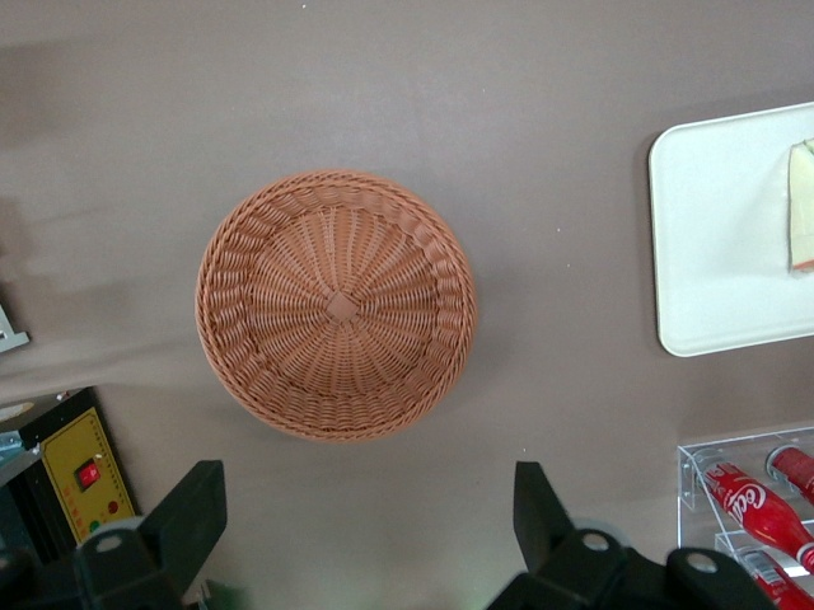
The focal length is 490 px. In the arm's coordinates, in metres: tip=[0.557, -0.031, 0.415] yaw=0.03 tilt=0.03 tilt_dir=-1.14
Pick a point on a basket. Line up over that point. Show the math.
Basket: at (335, 306)
Going straight down, the gripper lands at: (392, 288)
Offset right in the picture ≈ -0.066 m
Offset up in the picture ≈ -0.019 m
Picture right, in the arm's axes = (cos(yaw), sin(yaw)) = (cos(0.03), sin(0.03)) = (1.000, 0.030)
Picture up, in the arm's axes = (-sin(yaw), cos(yaw)) = (-0.030, 1.000)
Move = offset right × picture right + offset up × picture up = -0.066 × (1.000, 0.030) + (-0.019) × (-0.030, 1.000) = (-0.065, -0.021) m
New position = tip + move = (0.557, -0.031) + (-0.065, -0.021) = (0.492, -0.052) m
Length of the move = √((-0.065)² + (-0.021)²) = 0.068 m
Lined up already (within 0.02 m)? 0.068 ≥ 0.02, so no
